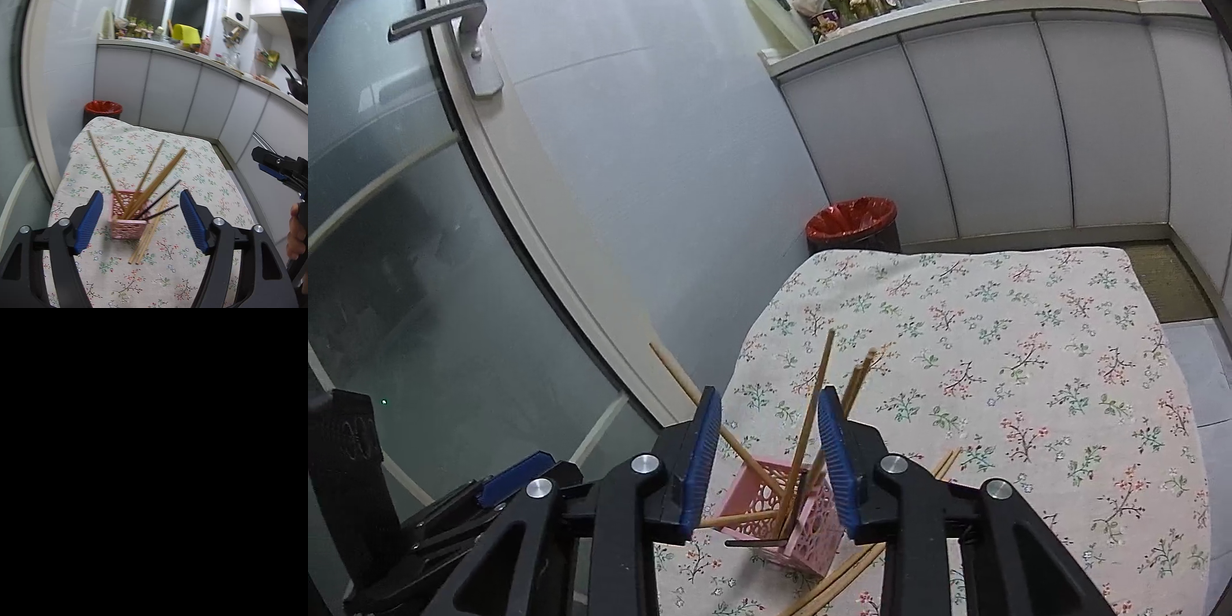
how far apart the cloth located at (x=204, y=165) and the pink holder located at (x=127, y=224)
0.421 metres

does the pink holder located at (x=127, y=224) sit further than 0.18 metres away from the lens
yep

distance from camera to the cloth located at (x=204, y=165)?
0.569 metres

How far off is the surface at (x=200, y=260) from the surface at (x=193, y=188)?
0.236 metres

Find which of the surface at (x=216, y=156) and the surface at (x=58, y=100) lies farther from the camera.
the surface at (x=216, y=156)

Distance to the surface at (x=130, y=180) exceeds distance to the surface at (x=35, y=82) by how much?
0.248 metres

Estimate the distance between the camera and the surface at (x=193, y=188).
0.461 metres

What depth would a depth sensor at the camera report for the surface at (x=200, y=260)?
0.269 metres

